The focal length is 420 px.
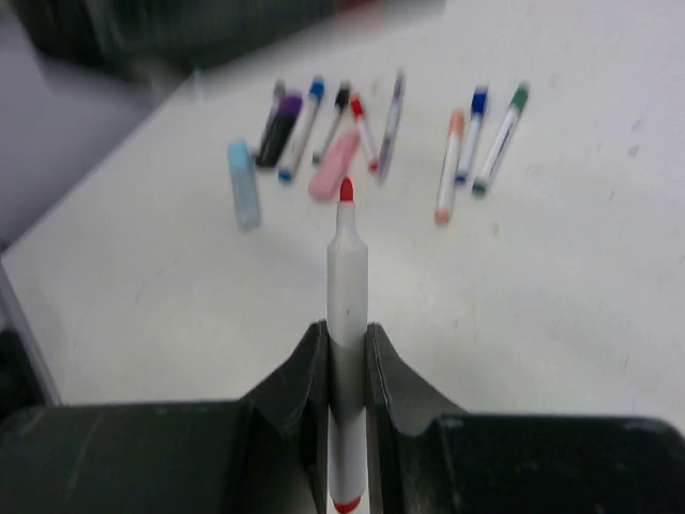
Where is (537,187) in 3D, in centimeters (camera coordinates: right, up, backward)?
(15.4, 6.3, -34.6)

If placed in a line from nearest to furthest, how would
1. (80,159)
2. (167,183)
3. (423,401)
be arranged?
(423,401) → (167,183) → (80,159)

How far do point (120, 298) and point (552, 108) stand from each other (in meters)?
0.471

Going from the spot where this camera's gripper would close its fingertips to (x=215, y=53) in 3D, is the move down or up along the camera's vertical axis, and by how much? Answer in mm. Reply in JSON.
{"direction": "up", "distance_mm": 73}

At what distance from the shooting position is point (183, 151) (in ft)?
1.763

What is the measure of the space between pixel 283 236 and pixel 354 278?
0.298m

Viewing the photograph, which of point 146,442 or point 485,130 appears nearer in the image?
point 146,442

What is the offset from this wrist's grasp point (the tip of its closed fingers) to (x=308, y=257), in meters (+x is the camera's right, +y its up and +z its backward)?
(-0.038, 0.024, -0.241)

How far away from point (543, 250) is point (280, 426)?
302 millimetres

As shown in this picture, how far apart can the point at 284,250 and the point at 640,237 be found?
292mm

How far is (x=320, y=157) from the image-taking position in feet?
1.448

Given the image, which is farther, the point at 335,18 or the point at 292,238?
the point at 292,238

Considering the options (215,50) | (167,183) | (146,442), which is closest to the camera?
(146,442)

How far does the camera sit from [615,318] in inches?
11.03

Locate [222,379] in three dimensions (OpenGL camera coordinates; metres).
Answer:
(-0.110, -0.099, -0.359)

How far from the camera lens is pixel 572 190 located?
33.5 cm

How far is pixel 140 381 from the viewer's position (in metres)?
0.387

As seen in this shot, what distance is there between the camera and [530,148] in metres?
0.367

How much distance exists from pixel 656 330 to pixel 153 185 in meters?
0.532

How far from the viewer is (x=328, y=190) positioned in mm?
407

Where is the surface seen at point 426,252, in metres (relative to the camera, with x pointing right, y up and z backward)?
(0.063, 0.010, -0.352)

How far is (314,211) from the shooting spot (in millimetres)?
415

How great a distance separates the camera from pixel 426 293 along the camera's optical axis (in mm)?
334

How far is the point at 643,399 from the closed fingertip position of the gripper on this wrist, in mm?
218

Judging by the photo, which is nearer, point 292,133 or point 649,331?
point 649,331

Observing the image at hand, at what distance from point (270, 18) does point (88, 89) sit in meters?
0.610

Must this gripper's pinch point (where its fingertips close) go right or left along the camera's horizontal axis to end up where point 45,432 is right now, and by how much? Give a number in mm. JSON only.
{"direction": "left", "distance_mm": 23}
